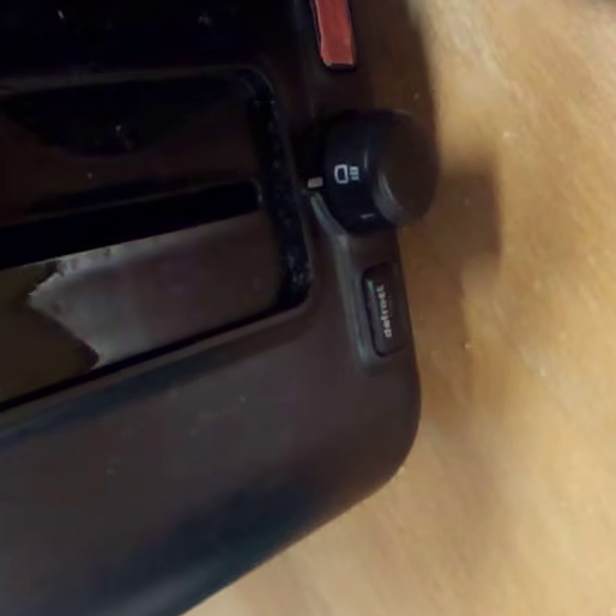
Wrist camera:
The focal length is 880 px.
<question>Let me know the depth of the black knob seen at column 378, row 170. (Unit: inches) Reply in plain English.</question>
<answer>From where the picture was taken, the black knob seen at column 378, row 170 is about 10.6 in away.</answer>
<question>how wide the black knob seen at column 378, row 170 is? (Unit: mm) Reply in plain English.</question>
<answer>To grasp the black knob seen at column 378, row 170, the gripper must open about 38 mm.</answer>
